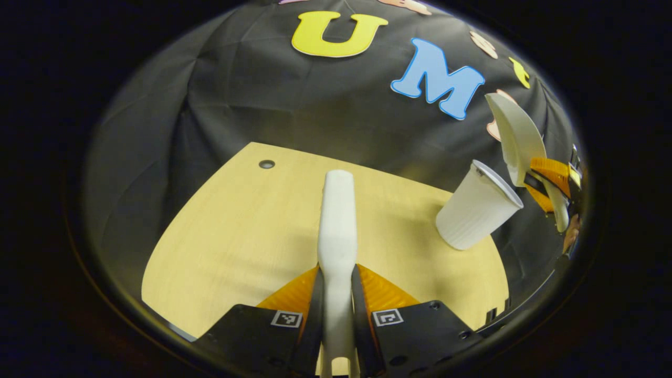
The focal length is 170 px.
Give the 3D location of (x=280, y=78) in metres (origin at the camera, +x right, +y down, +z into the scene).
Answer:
(-0.208, -0.479, 0.465)

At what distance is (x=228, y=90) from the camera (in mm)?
465

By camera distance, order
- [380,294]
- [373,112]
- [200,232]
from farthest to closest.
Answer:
[373,112]
[200,232]
[380,294]

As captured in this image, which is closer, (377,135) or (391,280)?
(391,280)

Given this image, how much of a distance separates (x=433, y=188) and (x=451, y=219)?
0.348 m

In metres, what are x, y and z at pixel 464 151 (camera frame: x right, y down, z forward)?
(0.673, -0.233, 0.658)

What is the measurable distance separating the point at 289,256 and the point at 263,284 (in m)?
0.090

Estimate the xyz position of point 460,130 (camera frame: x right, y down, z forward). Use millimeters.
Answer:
(605, -332, 588)

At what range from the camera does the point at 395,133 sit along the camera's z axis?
2.049 feet

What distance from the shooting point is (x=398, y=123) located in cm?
59.5

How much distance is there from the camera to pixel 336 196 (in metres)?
0.164

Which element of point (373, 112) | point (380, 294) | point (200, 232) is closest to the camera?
point (380, 294)

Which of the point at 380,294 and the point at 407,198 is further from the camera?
the point at 407,198

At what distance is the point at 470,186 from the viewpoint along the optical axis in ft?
1.216

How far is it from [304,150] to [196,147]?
0.608m

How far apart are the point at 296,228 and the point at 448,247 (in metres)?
0.492

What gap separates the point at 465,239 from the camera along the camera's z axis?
1.289 feet

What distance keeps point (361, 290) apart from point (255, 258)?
273 millimetres

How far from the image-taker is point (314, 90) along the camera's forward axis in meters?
0.509

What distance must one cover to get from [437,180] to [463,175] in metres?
0.195

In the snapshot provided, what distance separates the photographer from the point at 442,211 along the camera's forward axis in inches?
19.82

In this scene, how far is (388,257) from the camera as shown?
371 mm
